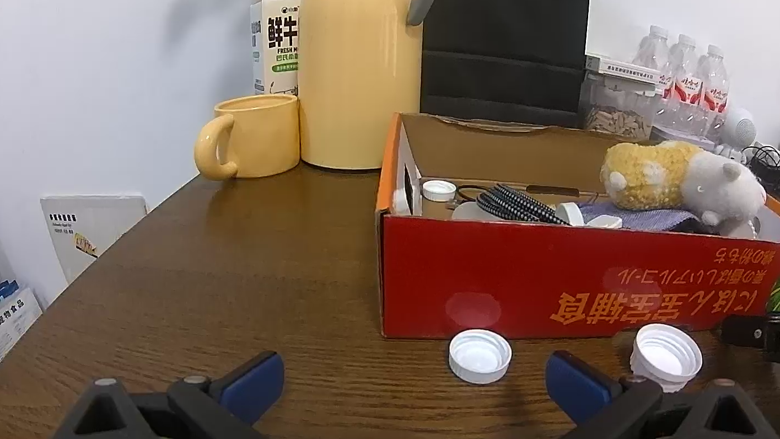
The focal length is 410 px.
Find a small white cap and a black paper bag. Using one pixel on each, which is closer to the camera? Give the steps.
Small white cap: at (479, 355), depth ≈ 18.9 cm
Black paper bag: at (506, 11), depth ≈ 46.9 cm
Comparison: 18.9 < 46.9
Closer to the camera: small white cap
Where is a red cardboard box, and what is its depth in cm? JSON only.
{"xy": [583, 287], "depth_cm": 19.1}
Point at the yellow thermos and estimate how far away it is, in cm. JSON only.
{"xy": [357, 49], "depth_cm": 37.0}
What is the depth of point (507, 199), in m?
0.232
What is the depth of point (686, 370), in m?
0.170
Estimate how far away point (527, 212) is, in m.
0.218
